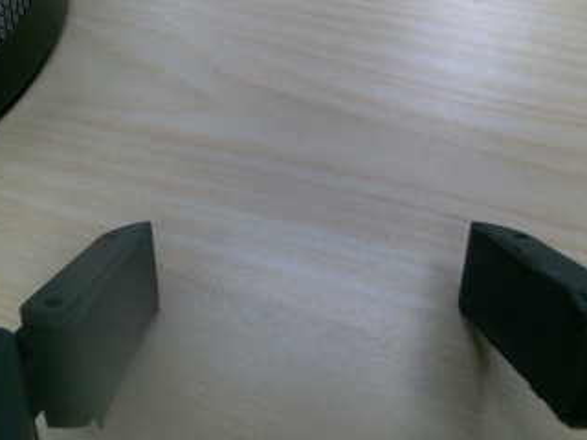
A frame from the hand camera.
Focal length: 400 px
So how far is the spot at <109, 248> from the spot at <510, 307>?
A. 77 mm
B. 46 mm
A.
So how much further back is the spot at <169, 88> than the spot at <109, 248>, then?
A. 61 mm
B. 24 mm
C. 38 mm
D. 98 mm
A.
By how much does the camera's distance to the spot at <98, 19> exceed its distance to the spot at <268, 209>?
A. 148 mm
B. 310 mm
C. 71 mm
D. 34 mm
D.
For this photo, is the spot at <208, 195> or the spot at <510, 307> closer to the camera?
A. the spot at <208, 195>
B. the spot at <510, 307>
B.
What is the direct line distance between the spot at <268, 209> and the spot at <98, 19>?
A. 108 mm
B. 430 mm
C. 54 mm
D. 215 mm
A.
How far into the scene is the spot at <347, 134>, counting from the camera?
A. 286 mm
B. 130 mm
C. 60 mm
D. 626 mm
B.
Estimate the distance that separates the spot at <347, 134> and the spot at <208, 195>.
A. 35 mm
B. 25 mm
C. 49 mm
D. 18 mm
C.
